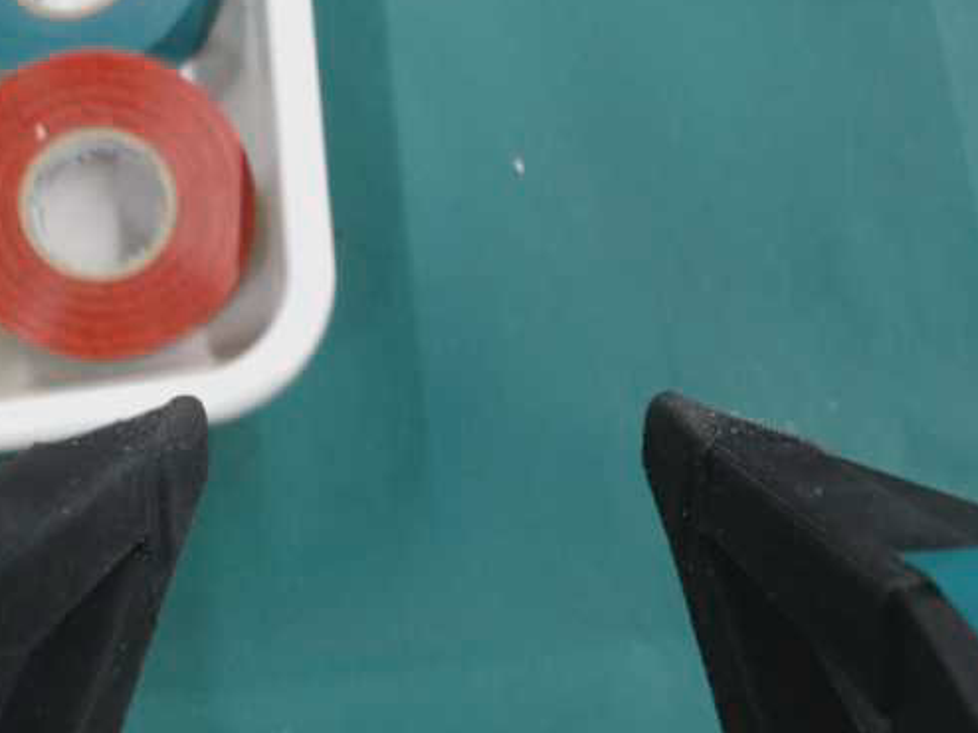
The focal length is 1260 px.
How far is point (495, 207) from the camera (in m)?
0.31
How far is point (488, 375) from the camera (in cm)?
30.4
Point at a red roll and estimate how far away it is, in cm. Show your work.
Location: (74, 107)
Endpoints: (98, 52), (98, 359)
Size in pixels = 359 - 52 = 307 px
Physical size: about 7.4 cm
Distance = focal length * physical size / size in pixels = 1260 * 7.4 / 307 = 30.4 cm
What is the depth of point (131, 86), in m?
0.30
